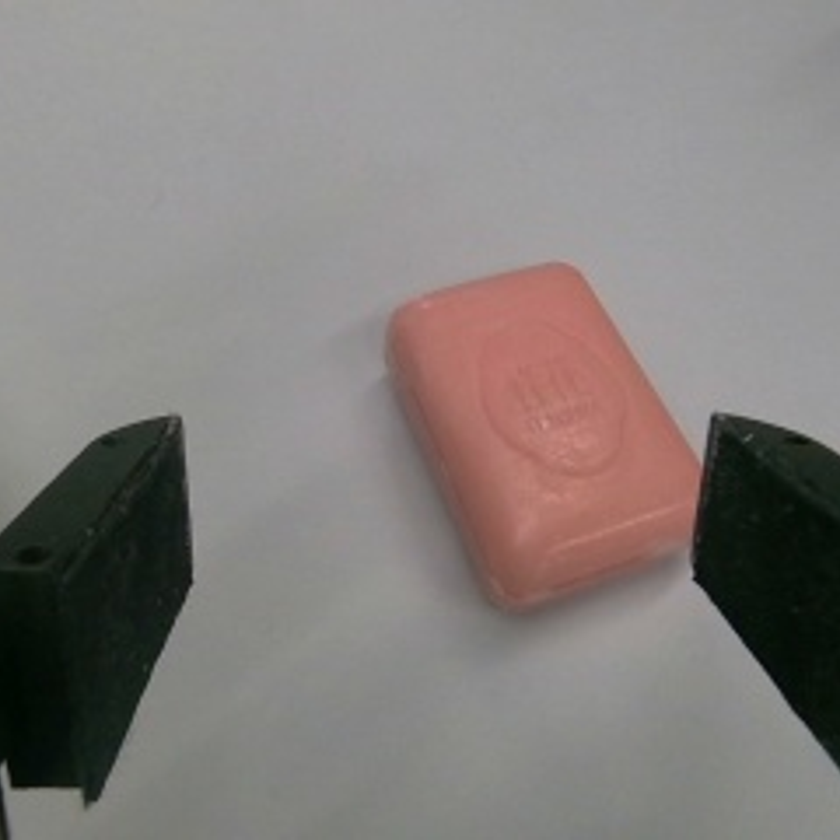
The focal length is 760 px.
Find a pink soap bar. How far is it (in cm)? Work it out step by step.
Pixel: (547, 432)
Opposite edges: (481, 282), (612, 572)
Apparent size = sqrt((612 - 481)^2 + (572 - 282)^2) = 318 px
Real size: about 7.4 cm
Distance from the camera = focal length * real size / apparent size = 760 * 7.4 / 318 = 17.7 cm
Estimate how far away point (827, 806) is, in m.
0.155
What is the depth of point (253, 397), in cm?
20.1
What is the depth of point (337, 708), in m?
0.163
